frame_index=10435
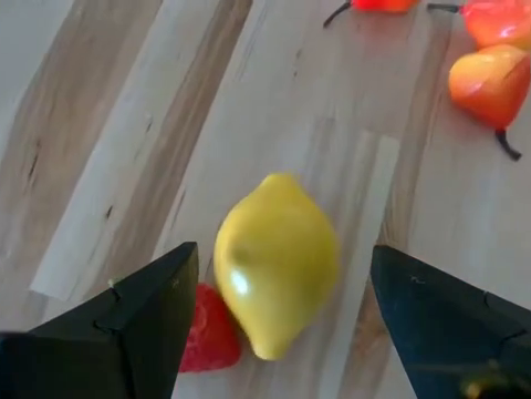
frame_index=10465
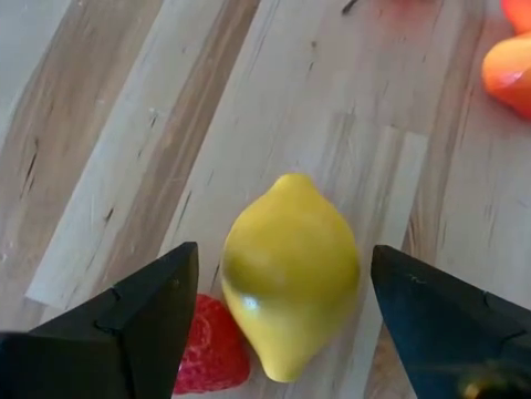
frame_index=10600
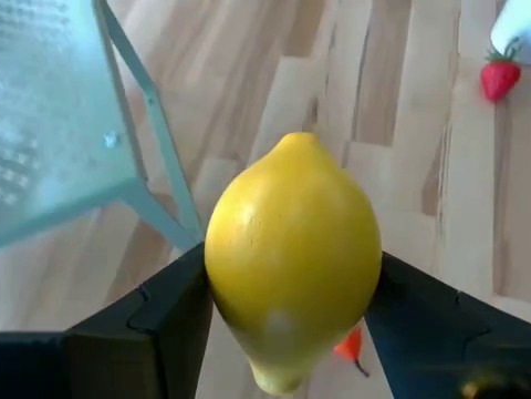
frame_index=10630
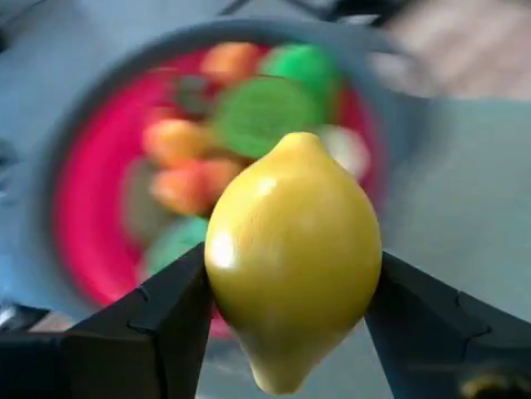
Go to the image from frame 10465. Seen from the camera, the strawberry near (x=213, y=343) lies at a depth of 4.1 inches.
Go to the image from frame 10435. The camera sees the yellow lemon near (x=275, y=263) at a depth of 4.3 inches.
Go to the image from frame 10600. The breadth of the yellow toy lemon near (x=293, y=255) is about 1.8 inches.
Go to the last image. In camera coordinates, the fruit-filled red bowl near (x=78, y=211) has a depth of 8.3 inches.
